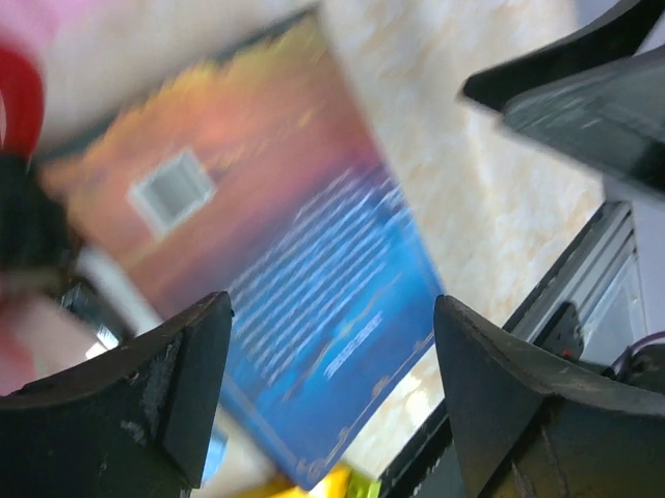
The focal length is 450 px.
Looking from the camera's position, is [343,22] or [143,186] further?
[343,22]

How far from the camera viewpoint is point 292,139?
0.718 ft

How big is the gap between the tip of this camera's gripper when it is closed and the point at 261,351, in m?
0.084

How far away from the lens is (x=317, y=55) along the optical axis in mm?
221

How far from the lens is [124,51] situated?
19.7 cm

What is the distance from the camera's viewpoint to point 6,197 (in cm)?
14.9

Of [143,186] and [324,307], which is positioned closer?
[143,186]

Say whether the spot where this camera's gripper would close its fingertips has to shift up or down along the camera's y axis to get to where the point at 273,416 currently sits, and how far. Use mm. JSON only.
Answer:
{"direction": "down", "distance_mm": 66}

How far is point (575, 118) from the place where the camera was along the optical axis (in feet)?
0.598

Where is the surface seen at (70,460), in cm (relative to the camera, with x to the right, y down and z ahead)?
(-3.6, 2.9, 6.0)

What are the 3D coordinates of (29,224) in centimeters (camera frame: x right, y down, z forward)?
(-10.4, -0.8, 15.2)

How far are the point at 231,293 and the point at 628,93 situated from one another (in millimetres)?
186

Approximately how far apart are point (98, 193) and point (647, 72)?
0.710ft

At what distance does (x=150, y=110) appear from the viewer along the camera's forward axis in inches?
7.10

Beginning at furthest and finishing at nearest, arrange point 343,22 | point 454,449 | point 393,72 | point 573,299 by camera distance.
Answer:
1. point 573,299
2. point 454,449
3. point 393,72
4. point 343,22

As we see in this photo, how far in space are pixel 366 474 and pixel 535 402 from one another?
270 millimetres

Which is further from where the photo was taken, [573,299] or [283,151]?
[573,299]

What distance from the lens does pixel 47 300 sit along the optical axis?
173 millimetres

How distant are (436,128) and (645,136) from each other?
170mm

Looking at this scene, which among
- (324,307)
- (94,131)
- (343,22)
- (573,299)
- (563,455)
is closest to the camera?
(563,455)

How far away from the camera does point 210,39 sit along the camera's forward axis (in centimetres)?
22.2

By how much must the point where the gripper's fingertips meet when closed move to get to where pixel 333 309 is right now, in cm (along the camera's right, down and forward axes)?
(0.1, 1.4, 9.6)

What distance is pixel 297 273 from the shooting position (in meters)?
0.229

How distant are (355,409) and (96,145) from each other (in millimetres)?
192

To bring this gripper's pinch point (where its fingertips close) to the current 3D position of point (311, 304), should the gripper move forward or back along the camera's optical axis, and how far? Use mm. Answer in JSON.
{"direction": "forward", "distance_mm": 87}

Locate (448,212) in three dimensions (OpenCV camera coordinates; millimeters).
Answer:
(91, -29, 355)

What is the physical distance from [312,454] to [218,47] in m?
0.220
